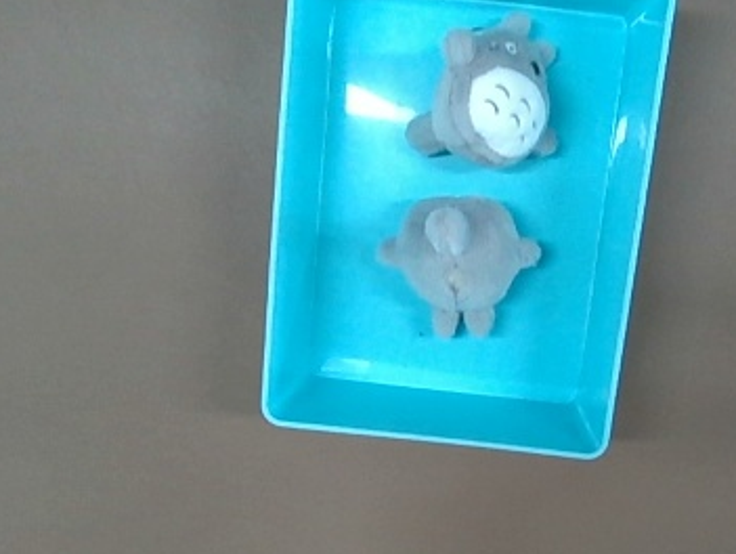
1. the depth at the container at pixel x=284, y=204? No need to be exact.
56 centimetres
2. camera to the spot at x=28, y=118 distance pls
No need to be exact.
67 centimetres
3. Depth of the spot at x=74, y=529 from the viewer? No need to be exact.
71 centimetres
